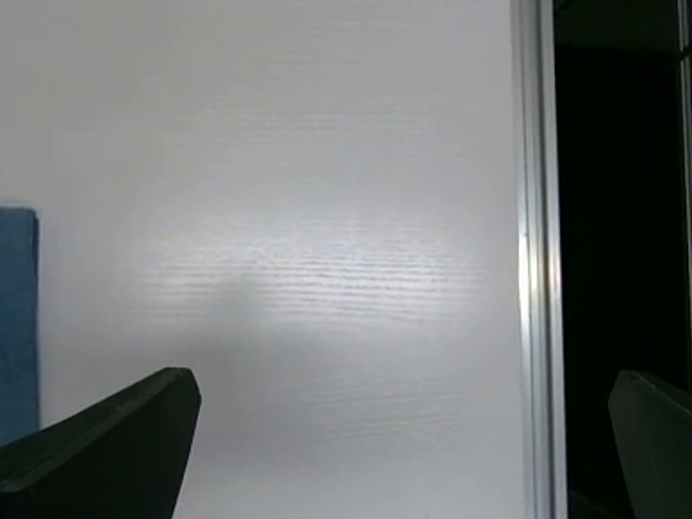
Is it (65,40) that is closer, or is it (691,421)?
(691,421)

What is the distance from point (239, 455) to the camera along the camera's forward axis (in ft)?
1.459

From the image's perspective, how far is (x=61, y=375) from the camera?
0.432 metres

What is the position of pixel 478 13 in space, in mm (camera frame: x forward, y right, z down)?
(481, 92, -169)

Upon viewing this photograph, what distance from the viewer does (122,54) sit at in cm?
44.5

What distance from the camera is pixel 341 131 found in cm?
46.3

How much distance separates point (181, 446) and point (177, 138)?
1.086 feet

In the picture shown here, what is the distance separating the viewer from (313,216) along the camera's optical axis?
0.458 m

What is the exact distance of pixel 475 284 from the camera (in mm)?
472

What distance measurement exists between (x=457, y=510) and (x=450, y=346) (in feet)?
0.366

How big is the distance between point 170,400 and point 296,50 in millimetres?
360

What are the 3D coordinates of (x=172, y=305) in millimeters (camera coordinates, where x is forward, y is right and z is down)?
(443, -106, 29)

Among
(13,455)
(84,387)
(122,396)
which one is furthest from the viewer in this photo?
(84,387)

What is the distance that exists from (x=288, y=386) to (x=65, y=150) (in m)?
0.196

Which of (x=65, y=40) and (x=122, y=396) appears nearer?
(x=122, y=396)

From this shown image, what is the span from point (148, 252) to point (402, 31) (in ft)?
0.717

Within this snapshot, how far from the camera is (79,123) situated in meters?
0.439

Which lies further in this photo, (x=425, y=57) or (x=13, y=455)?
(x=425, y=57)

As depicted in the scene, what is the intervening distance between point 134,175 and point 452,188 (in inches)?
7.97

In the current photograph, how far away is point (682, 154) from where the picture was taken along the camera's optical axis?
0.584 metres

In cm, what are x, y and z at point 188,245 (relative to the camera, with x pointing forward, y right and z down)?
(44.6, -9.7, -0.9)

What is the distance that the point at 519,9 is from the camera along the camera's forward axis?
0.530m

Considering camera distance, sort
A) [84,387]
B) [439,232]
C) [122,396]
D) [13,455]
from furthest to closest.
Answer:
1. [439,232]
2. [84,387]
3. [122,396]
4. [13,455]
